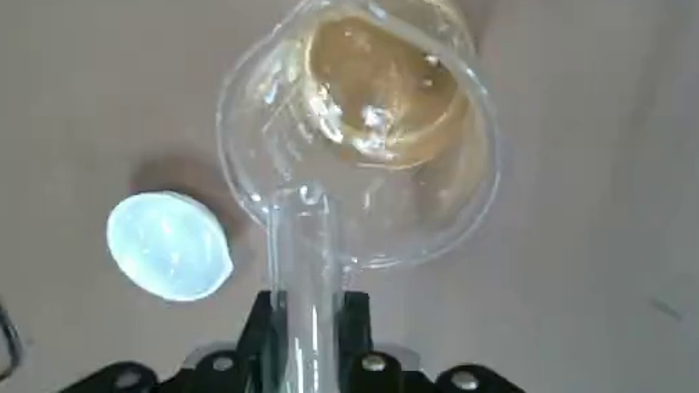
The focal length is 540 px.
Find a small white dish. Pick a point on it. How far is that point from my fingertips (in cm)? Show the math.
Where the fingertips would meet: pixel (314, 320), depth ≈ 15.6 cm
Small white dish: pixel (166, 241), depth ≈ 27.8 cm
Forward = object depth - fingertip depth = 27.8 - 15.6 = 12.2 cm
Right of the fingertips ≈ -8.3 cm
Down from the fingertips ≈ -0.1 cm
Straight-line distance = sqrt(forward^2 + right^2 + down^2) = sqrt(12.2^2 + (-8.3)^2 + (-0.1)^2) = 14.8 cm
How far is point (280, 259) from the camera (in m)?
0.160
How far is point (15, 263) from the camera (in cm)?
33.8
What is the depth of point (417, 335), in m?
0.304
